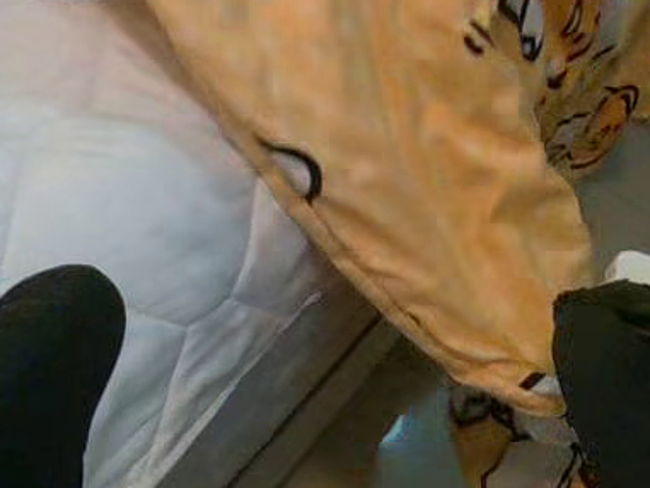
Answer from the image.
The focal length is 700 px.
Question: Which is at a greater distance from the camera, the surface at column 335, row 200 or the surface at column 565, row 246?
Answer: The surface at column 565, row 246.

Question: Quick one: depth of the surface at column 45, row 69?
Answer: 345 mm.

Question: Let me know whether the surface at column 318, row 43 is farther from the camera than 170 mm. Answer yes or no.
Answer: Yes.

Question: Where along the depth axis is the surface at column 121, row 256, counting from the camera?
Answer: 307 mm.

Question: Where along the depth axis is the surface at column 139, row 253, counting from the camera?
Answer: 311 mm.

Question: Estimate depth: the surface at column 478, row 137.
Answer: 421 mm.

Question: Can you measure the surface at column 45, row 69 to the surface at column 318, row 43?
Answer: 142 mm.

